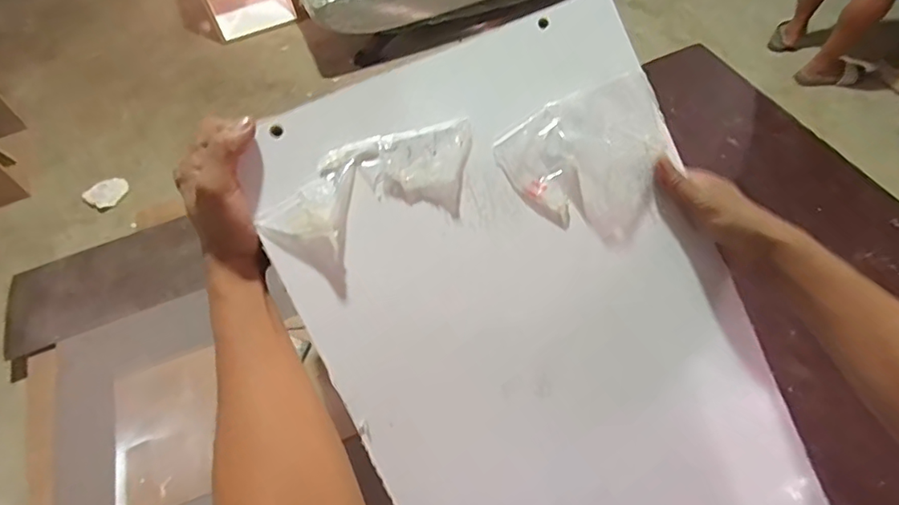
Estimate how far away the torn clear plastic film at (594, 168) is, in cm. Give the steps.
Edges: (508, 182), (664, 121)
Actual span ≈ 14.2 cm
Span in the image = sqrt((664 - 508)^2 + (182 - 121)^2) = 168 px
Focal length ≈ 520 px
Depth = focal length * actual span / span in the image = 520 * 14.2 / 168 = 44.0 cm
